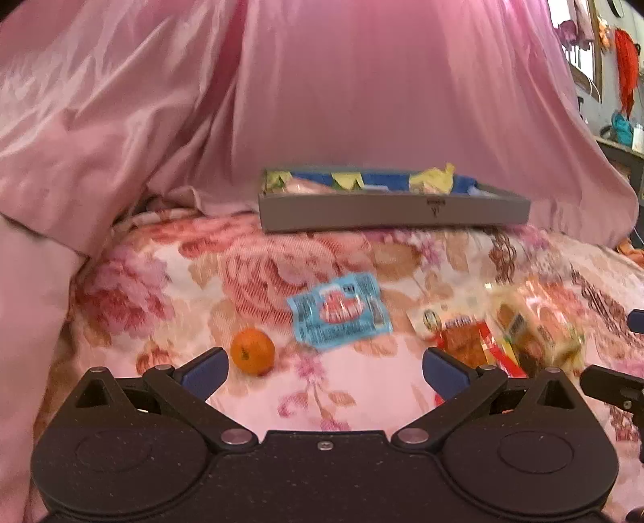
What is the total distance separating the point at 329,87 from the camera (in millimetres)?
439

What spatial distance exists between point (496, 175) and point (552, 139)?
184 millimetres

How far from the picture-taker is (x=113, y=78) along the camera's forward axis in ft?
0.909

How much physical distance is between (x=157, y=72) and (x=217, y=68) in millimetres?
103

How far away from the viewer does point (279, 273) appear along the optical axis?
273 mm

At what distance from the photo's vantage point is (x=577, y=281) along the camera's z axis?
0.342m

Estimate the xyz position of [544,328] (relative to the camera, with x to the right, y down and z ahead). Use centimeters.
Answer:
(19.8, 4.6, 21.7)

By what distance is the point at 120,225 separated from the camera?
0.270 m

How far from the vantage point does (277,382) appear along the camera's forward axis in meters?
0.222

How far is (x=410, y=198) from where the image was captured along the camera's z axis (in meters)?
0.290

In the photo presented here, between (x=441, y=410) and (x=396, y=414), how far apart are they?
0.496ft

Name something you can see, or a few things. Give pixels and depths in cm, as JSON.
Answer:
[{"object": "shallow grey tray", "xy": [392, 213], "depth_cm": 29.6}]

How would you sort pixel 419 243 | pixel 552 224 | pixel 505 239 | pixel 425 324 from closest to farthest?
pixel 425 324 → pixel 419 243 → pixel 505 239 → pixel 552 224

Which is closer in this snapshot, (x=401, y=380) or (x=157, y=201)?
(x=401, y=380)

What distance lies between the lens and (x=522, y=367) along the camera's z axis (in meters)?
0.224

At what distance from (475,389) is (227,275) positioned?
229 millimetres

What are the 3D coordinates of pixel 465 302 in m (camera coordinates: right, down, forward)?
(0.155, 0.027, 0.308)

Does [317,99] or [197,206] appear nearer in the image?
[197,206]
